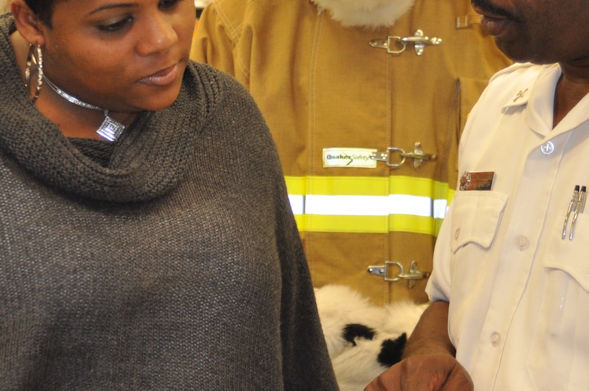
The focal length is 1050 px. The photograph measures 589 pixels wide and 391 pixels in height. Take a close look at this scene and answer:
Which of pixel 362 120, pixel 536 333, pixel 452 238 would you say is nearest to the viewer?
pixel 536 333

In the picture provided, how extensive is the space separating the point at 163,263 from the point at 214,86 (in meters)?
0.37

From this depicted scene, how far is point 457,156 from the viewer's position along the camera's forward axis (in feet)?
7.67

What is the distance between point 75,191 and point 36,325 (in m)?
0.19

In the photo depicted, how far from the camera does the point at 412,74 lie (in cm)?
238

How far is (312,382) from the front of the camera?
6.05ft

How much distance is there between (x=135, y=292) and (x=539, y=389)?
0.57m

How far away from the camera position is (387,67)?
7.84ft

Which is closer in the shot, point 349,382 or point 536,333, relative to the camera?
point 536,333

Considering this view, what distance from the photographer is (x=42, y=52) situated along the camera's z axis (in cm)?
161

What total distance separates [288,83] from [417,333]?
0.89 meters

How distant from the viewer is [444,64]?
2.38m

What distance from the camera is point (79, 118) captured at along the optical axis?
164 centimetres

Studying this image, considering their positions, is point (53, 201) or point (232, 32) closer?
point (53, 201)

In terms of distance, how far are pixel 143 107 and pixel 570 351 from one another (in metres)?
0.71

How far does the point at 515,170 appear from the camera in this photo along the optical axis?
157 cm

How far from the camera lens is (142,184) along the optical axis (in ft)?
5.07

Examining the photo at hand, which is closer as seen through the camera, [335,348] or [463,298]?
[463,298]

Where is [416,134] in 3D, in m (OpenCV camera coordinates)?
(0.28, -0.14, 2.39)

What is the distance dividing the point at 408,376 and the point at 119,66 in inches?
24.4

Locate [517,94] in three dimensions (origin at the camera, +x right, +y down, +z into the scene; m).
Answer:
(0.36, -0.16, 1.66)

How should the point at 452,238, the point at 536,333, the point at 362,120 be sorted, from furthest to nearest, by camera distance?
the point at 362,120 > the point at 452,238 > the point at 536,333

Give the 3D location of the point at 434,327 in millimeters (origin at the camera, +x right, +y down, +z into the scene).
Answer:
(226, 212, 1704)
